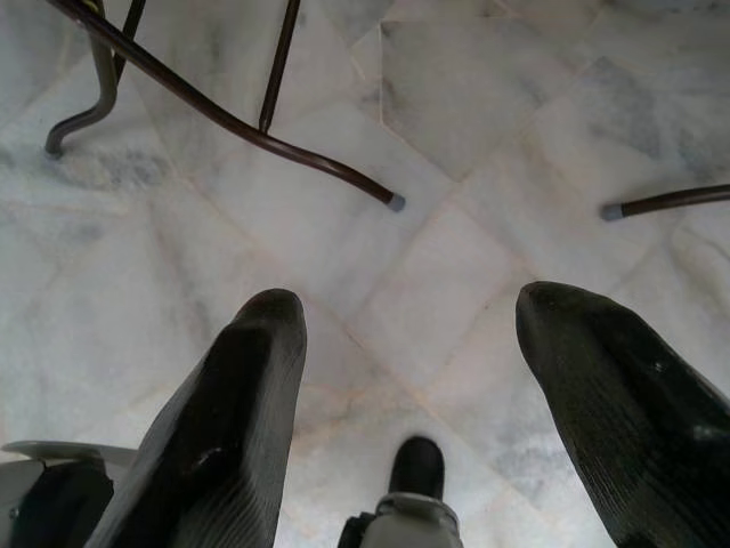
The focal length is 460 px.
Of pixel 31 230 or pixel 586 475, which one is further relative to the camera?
pixel 31 230

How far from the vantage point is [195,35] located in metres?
0.853

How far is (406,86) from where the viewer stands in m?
0.782

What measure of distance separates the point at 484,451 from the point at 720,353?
358 mm

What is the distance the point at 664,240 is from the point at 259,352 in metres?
0.771

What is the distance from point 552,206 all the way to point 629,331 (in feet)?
2.278

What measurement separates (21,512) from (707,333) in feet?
2.580

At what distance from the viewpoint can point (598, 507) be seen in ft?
0.248

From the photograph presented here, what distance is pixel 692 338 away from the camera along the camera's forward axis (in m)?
0.645

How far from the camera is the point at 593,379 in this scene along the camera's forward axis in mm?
70

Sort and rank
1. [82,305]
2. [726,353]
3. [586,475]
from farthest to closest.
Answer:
[82,305]
[726,353]
[586,475]

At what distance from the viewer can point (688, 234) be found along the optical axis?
0.682m

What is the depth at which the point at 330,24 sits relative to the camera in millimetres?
822

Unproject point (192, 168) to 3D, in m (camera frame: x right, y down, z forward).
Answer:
(-0.291, -0.175, 0.773)

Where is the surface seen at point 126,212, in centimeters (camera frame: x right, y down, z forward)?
(-39.9, -9.9, 76.6)

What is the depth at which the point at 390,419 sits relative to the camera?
25.30 inches

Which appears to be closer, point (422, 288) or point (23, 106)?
point (422, 288)

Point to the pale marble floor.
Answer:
(480, 103)
